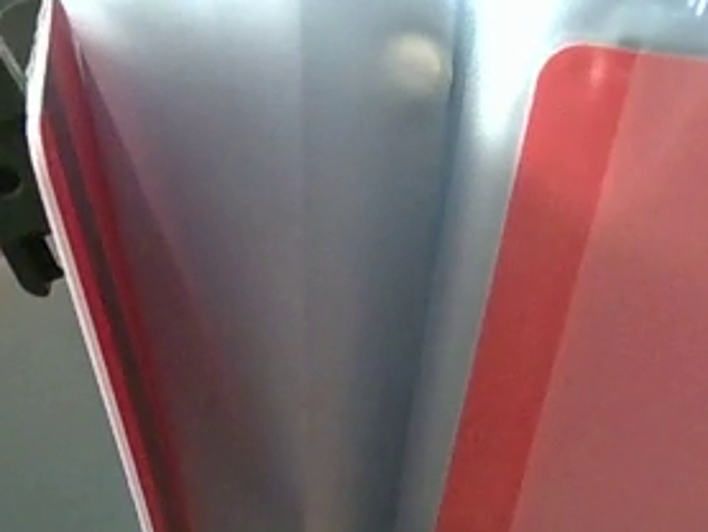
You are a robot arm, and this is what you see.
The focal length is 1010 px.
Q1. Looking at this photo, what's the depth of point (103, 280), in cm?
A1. 8.7 centimetres.

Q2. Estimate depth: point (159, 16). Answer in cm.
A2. 8.0 centimetres.

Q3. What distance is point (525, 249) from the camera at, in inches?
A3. 3.5 inches.

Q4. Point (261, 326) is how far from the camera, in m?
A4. 0.095 metres.

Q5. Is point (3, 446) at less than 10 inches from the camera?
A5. No.

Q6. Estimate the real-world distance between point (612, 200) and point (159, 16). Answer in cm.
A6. 3.9 centimetres.

